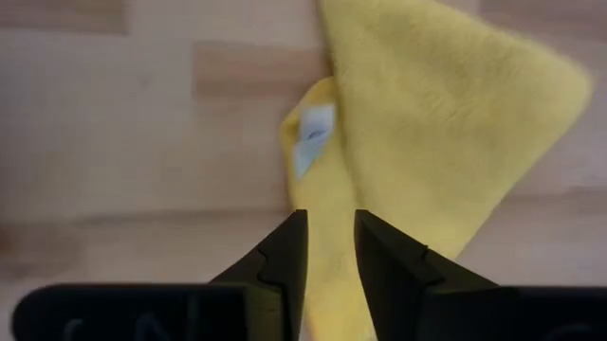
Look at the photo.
The range from the camera to the pale tag at (311, 139) is 182 mm.
Comparing how far point (105, 312) and point (179, 186) are from the camera, the nearer is point (105, 312).
In the depth comparison of point (239, 216) and point (139, 62), the closer one is point (139, 62).
In this image, the depth of point (125, 35) is roughly 157 mm.
